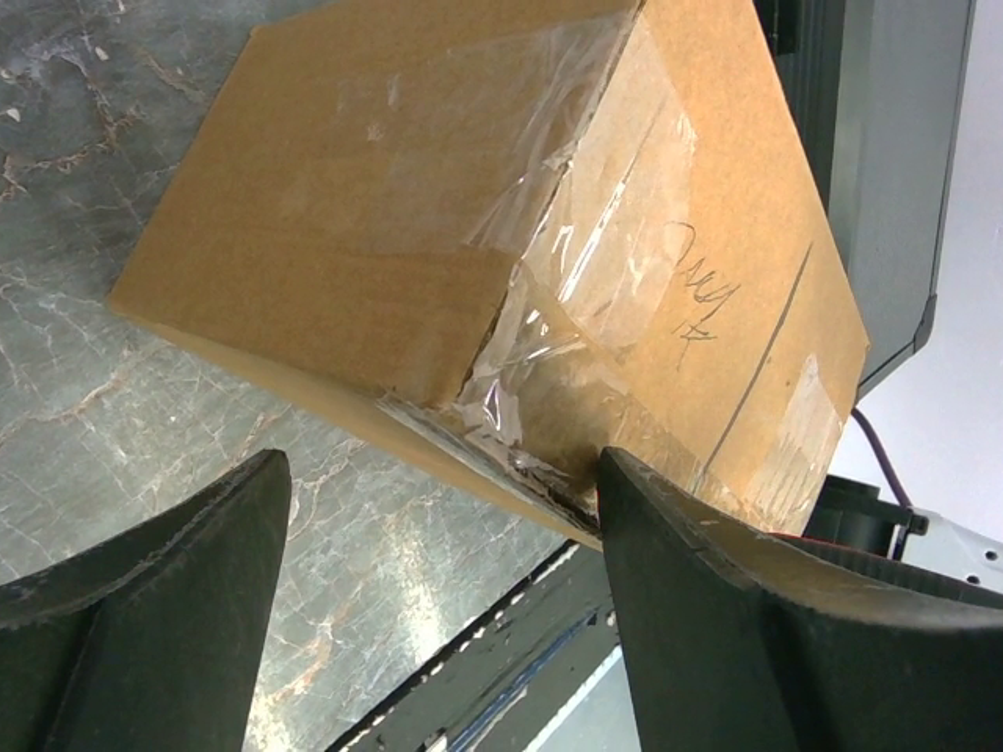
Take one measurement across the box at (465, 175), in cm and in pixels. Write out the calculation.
True size ≈ 24.3 cm
Edge pixels: (238, 61), (859, 372)
Size in the image = √((859 − 238)² + (372 − 61)²) = 695 px
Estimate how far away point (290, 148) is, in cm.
17.1
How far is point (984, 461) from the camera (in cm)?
66.3
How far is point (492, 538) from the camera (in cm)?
37.7
